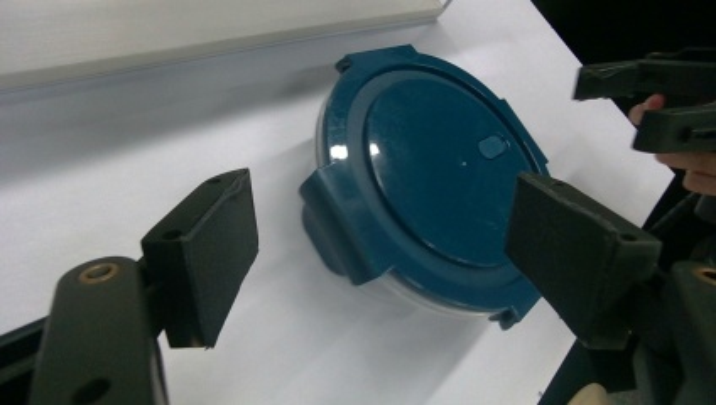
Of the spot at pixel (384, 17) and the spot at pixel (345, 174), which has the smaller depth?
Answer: the spot at pixel (345, 174)
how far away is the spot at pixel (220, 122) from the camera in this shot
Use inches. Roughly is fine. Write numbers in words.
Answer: eight inches
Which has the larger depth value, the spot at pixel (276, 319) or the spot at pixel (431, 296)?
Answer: the spot at pixel (276, 319)
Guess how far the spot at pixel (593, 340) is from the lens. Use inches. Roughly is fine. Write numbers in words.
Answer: three inches
